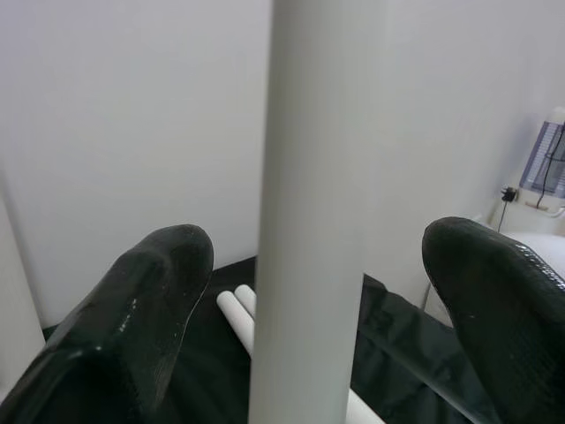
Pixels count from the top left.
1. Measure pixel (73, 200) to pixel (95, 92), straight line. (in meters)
0.127
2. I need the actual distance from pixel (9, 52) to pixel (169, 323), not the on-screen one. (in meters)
0.398
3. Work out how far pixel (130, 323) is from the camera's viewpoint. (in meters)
0.059
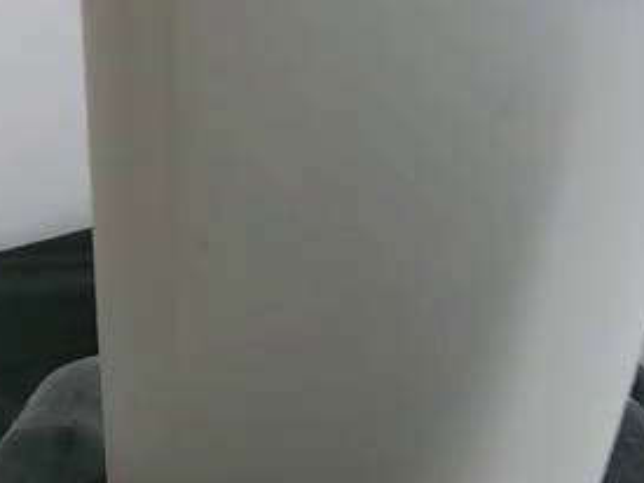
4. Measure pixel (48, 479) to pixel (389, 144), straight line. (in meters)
0.034
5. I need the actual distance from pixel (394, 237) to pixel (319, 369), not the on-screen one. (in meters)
0.009
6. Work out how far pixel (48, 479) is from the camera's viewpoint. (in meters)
0.065
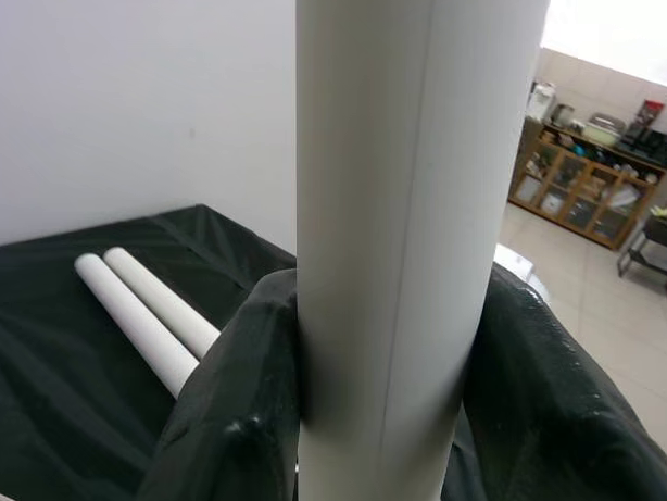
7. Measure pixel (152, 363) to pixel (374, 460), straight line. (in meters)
0.364
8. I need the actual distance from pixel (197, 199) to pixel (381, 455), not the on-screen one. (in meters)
0.695
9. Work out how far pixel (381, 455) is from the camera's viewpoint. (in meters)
0.075
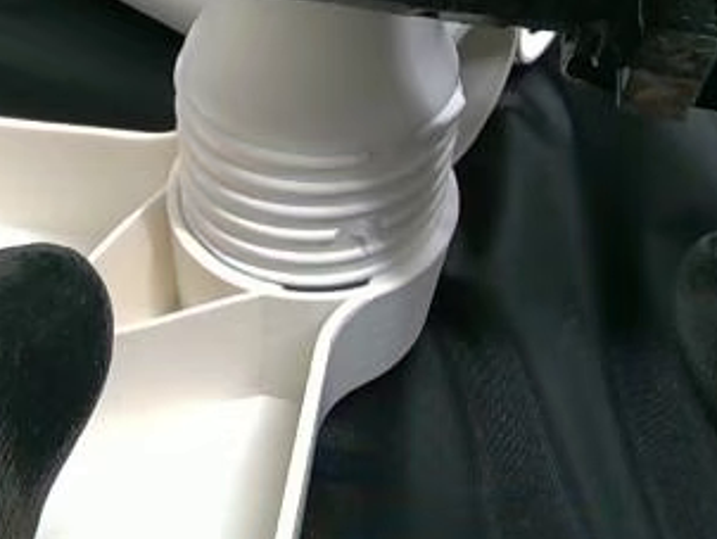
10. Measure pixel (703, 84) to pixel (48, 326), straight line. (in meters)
0.084
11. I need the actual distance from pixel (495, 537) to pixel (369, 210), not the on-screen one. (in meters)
0.078
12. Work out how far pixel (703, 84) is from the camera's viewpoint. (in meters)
0.121
